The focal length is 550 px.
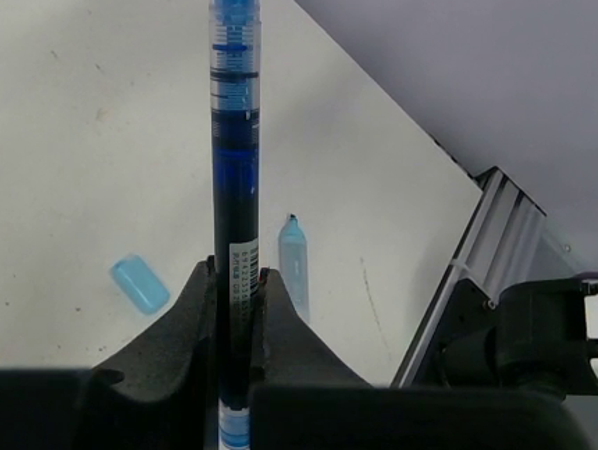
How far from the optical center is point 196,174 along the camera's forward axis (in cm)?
46.2

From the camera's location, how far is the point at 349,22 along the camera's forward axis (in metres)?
0.660

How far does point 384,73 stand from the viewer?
68.1 cm

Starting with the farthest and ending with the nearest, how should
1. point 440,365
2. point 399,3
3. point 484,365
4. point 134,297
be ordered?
point 399,3 > point 440,365 > point 484,365 > point 134,297

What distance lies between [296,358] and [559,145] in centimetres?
64.2

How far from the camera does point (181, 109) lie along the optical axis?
47.9 centimetres

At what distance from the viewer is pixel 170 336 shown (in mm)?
94

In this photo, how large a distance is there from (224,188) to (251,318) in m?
0.027

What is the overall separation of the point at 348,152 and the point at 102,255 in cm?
28.2

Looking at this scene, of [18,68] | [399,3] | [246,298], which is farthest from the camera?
[399,3]

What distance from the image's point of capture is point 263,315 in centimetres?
10.6

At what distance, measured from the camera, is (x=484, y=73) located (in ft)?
2.054

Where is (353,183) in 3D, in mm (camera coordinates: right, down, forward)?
(55, -43, 558)

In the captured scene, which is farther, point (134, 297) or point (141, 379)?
point (134, 297)

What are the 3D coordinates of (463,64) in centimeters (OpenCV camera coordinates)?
(18.9, -18.4, 63.1)

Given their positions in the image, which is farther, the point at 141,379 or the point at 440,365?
the point at 440,365

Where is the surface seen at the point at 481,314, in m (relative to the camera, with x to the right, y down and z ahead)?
(0.184, 0.090, 0.561)

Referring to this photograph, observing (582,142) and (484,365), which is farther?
(582,142)

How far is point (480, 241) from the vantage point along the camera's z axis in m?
0.625

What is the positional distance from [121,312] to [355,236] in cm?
23.9

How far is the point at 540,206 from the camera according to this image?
0.709m

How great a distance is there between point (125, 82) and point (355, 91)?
266 mm

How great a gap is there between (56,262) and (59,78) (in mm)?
158
